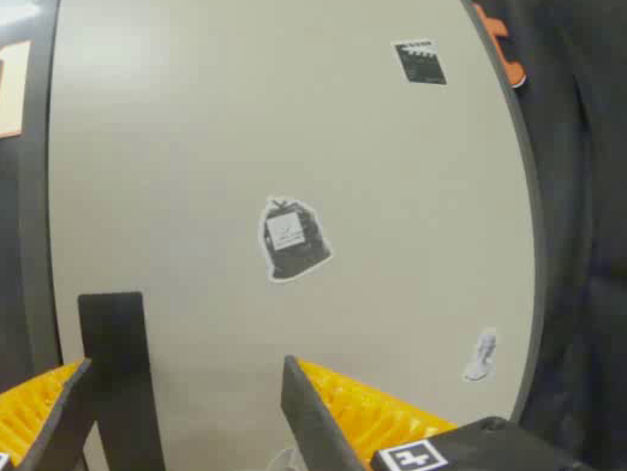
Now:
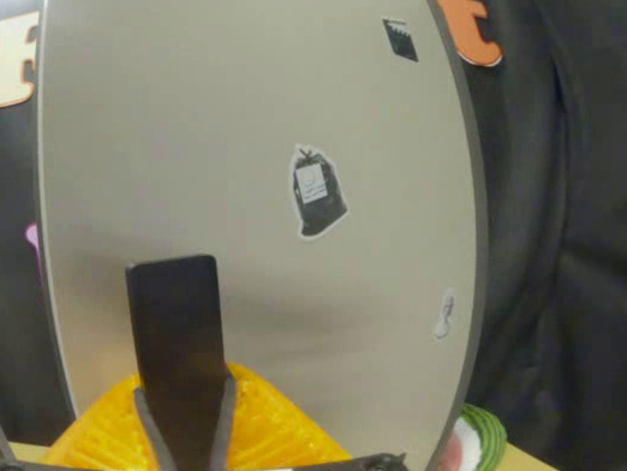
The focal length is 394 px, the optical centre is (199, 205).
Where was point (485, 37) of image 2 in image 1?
[508, 57]
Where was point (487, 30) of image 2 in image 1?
[508, 49]
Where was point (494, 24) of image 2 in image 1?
[514, 42]
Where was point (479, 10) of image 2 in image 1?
[499, 28]
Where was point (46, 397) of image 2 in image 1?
hidden
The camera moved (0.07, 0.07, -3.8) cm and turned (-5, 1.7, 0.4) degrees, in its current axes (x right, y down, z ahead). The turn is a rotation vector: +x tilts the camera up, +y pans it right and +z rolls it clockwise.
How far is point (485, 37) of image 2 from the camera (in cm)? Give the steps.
In image 1: (508, 57)
Lens distortion: too large to triangulate
Depth ~ 67.6 cm
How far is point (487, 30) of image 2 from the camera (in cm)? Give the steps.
In image 1: (508, 49)
Lens distortion: too large to triangulate
Depth ~ 67.4 cm
